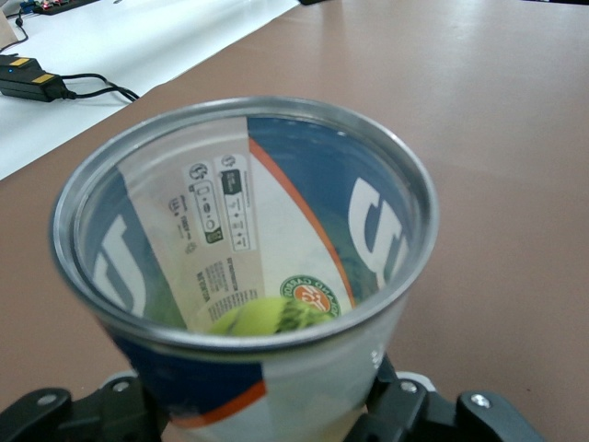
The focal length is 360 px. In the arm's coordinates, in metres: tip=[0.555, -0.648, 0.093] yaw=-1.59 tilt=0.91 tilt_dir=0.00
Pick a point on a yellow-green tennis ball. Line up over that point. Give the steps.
Yellow-green tennis ball: pixel (262, 318)
Where the gripper would land: (286, 424)
Offset right in the picture ≈ -0.007 m
Offset up in the picture ≈ 0.024 m
Picture right, in the arm's axes = (cos(yaw), sin(yaw)) = (cos(-1.59), sin(-1.59)) = (-0.019, -1.000)
Picture up, in the arm's axes = (-sin(yaw), cos(yaw)) = (1.000, -0.019)
Move = offset right × picture right + offset up × picture up = -0.007 × (-0.019, -1.000) + 0.024 × (1.000, -0.019) = (0.024, 0.007) m
New position = tip + move = (0.555, -0.648) + (0.024, 0.007) = (0.579, -0.641) m
Distance to move = √(0.024² + 0.007²) = 0.025 m
Lined up to begin with (within 0.02 m)? 0.025 ≥ 0.02, so no
